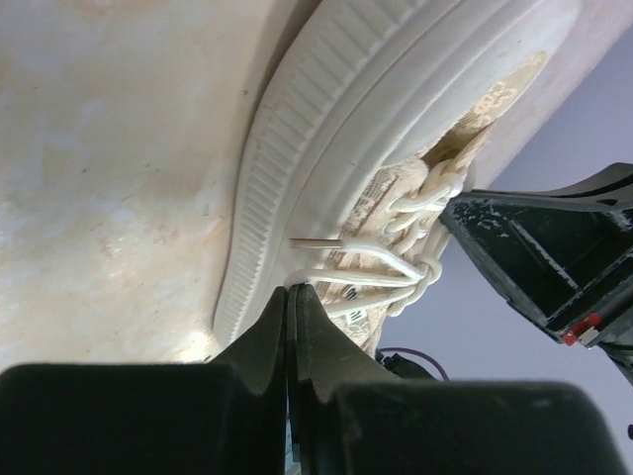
Q1. I'd like to know which is nearer the camera: point [571, 108] or point [488, 228].
A1. point [488, 228]

Q2. Give me the range from the camera to point [37, 157]. (Unit: m) Digits only.
A2. 0.094

Q3. Depth ordering question: point [627, 223] in front of point [422, 79] relative to the camera?
A3. No

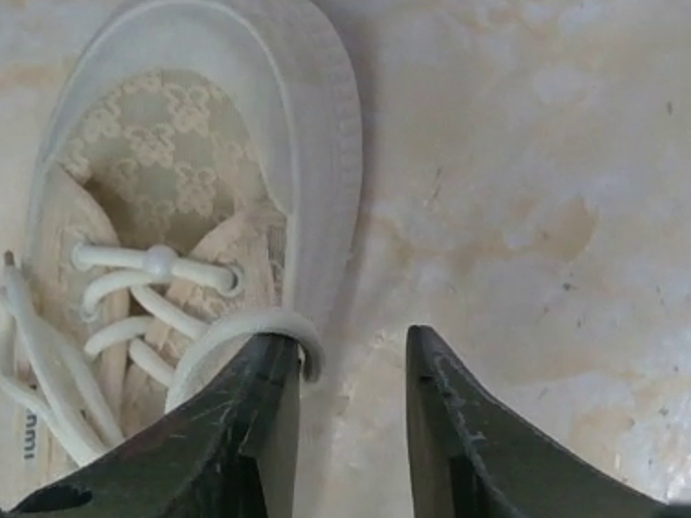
Q4. I'd like to know which is nearer the camera: point [339, 160] or point [155, 509].
A4. point [155, 509]

Q5. Give me the range from the camera to point [419, 302]. (Unit: m) Digits only.
A5. 0.256

Q6. Depth ordering question: point [256, 395] in front of point [559, 87] relative to the camera?
A6. Yes

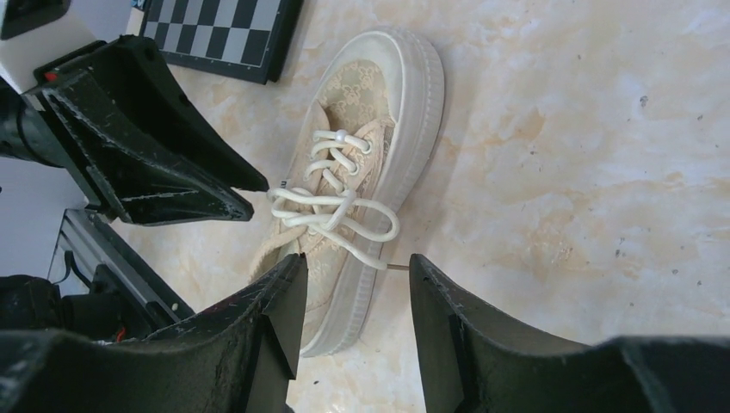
Q7. I'd like to know which is nearer the camera: point [203, 32] or point [114, 294].
A7. point [203, 32]

Q8. Give me the range from the camera to point [137, 62]. (Unit: m) Digits only.
A8. 0.222

Q9. Depth ordering question: point [638, 249] in front of point [185, 161] relative to the camera?
A9. Yes

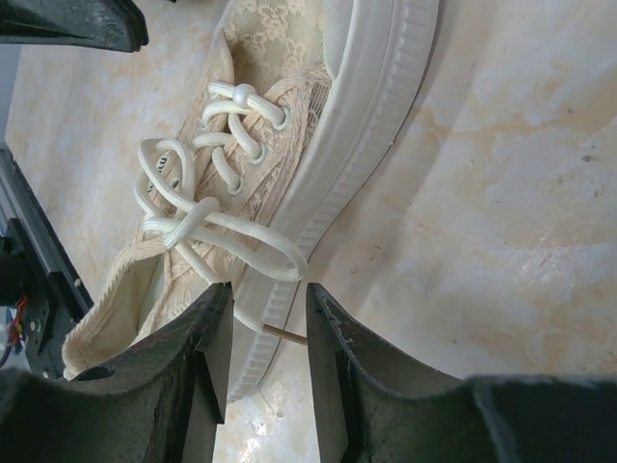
Q10. I'd like to know which is nearer the camera: point [129, 321] or point [529, 282].
A10. point [529, 282]

Q11. Give me the range from the camera to point [120, 359]. (Unit: m) Digits only.
A11. 0.079

Q12. Depth ordering question: point [346, 347] in front of point [469, 92] relative to the camera?
A12. Yes

